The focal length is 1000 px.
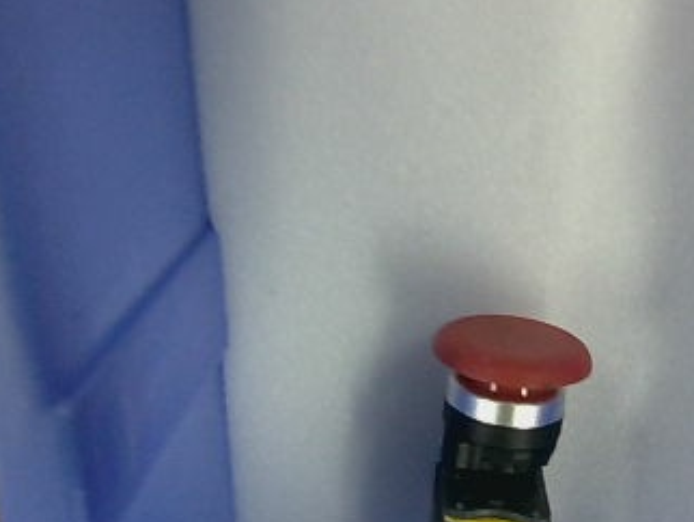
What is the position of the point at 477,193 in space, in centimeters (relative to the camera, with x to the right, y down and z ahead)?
(3.3, -1.7, 25.1)

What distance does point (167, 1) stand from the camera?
0.747 ft

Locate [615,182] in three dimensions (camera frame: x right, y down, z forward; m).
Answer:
(0.067, -0.020, 0.248)

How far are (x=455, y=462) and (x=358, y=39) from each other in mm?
104

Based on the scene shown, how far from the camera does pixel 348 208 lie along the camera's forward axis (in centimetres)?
25.4

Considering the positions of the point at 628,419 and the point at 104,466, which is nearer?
the point at 104,466

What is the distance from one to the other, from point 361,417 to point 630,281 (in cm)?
8.0

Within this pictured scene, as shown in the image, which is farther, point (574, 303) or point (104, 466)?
point (574, 303)

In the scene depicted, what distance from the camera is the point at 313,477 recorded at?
0.901 feet

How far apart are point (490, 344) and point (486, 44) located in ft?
0.237

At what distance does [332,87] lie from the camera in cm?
24.6

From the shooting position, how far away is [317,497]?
27.6 cm

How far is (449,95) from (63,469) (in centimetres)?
13.2

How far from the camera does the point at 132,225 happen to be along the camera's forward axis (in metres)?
0.200

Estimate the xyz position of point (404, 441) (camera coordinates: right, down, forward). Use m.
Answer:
(0.016, 0.049, 0.271)

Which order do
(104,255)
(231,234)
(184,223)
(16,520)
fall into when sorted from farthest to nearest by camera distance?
(231,234) > (184,223) > (104,255) > (16,520)

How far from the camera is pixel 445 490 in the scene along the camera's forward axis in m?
0.235

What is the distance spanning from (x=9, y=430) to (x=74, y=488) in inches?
0.56

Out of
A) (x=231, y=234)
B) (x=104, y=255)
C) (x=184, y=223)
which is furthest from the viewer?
(x=231, y=234)

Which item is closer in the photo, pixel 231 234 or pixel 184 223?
pixel 184 223

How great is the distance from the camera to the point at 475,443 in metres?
0.233

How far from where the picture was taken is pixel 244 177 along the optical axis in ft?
0.830

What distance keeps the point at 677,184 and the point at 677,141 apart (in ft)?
0.036
